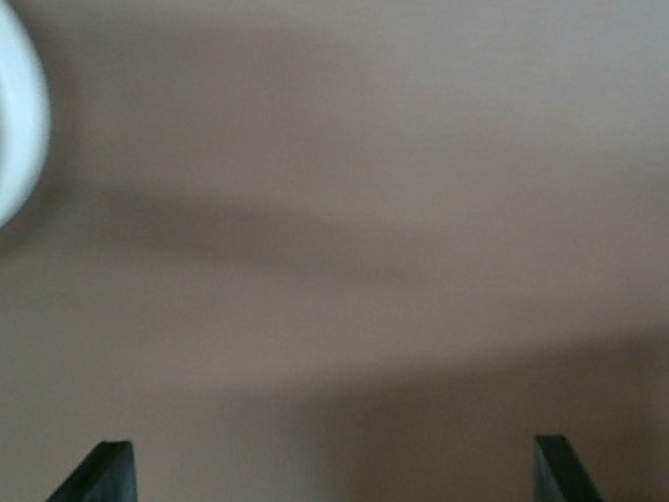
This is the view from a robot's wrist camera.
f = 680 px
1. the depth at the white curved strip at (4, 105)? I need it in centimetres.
28.5
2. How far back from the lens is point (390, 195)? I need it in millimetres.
326
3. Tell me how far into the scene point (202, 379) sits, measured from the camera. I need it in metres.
0.362
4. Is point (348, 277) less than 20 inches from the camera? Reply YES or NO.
YES.
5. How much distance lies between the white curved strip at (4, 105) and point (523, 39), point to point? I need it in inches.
9.0
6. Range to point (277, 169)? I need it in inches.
12.6
